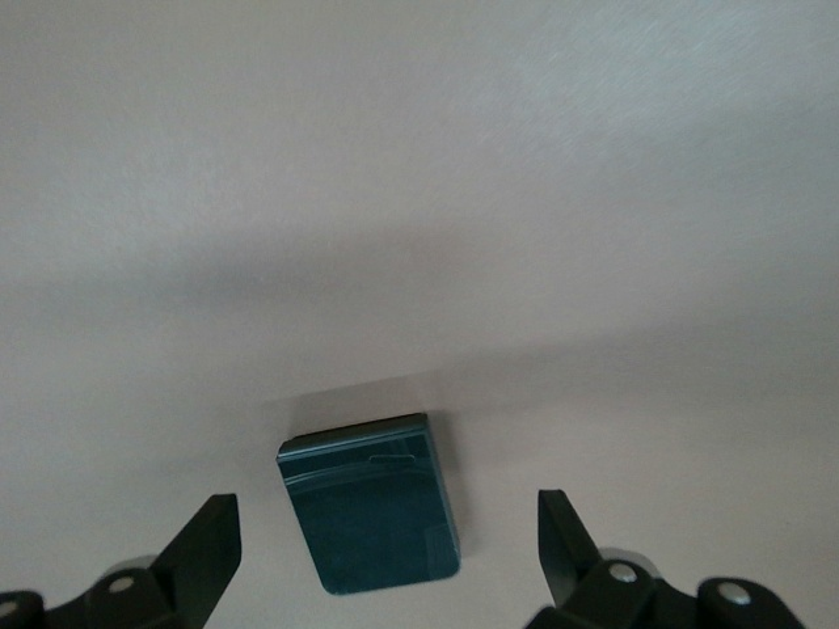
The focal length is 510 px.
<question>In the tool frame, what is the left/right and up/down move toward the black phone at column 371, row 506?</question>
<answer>0.5 in left, 1.4 in down</answer>
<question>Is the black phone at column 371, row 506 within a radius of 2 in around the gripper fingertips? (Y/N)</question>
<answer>N</answer>
